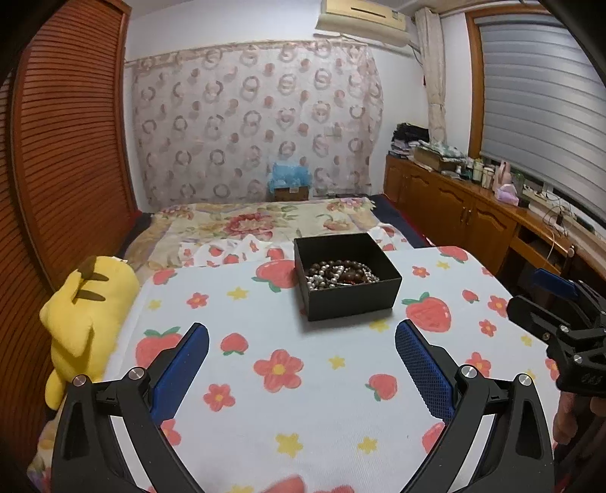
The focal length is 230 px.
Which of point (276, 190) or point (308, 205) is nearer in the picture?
point (308, 205)

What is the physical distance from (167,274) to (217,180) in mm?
1814

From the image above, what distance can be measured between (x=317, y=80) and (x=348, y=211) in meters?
1.32

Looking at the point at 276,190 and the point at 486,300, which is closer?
the point at 486,300

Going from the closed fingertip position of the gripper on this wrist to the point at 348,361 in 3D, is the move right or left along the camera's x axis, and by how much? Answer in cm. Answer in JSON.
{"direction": "right", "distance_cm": 5.4}

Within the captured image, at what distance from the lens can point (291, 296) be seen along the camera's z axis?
344 mm

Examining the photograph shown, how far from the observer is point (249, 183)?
2037mm

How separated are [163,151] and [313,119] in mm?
1400

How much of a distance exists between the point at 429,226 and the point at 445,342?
166.0 cm

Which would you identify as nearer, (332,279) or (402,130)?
(332,279)

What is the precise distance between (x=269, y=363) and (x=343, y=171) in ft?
6.94

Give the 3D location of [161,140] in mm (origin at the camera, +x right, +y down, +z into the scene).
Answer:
(-1273, -1058, 1616)

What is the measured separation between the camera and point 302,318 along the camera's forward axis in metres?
0.31

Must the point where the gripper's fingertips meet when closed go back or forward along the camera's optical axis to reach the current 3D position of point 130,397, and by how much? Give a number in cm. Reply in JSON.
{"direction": "back", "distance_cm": 8.4}

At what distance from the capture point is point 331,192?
215.7cm

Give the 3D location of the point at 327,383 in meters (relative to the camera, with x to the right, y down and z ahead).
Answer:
(0.027, 0.137, 0.227)

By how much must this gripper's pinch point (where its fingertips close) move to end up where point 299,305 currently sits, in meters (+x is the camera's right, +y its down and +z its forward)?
(-0.004, 0.032, 0.200)

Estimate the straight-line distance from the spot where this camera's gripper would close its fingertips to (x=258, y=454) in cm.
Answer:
15.6

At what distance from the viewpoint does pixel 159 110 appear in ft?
4.79

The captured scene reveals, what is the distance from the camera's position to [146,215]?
3.705ft

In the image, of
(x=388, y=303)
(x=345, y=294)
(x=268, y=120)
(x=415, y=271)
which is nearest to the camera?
(x=345, y=294)

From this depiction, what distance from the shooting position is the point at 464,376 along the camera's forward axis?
58 mm

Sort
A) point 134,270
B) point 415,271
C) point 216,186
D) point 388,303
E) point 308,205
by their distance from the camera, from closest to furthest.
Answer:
point 388,303 < point 415,271 < point 134,270 < point 308,205 < point 216,186

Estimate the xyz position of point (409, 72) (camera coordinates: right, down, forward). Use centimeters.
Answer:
(107.6, -187.3, 160.5)

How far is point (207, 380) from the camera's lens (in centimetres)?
22.4

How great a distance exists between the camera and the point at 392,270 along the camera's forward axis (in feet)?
1.02

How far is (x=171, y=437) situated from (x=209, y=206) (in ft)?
4.52
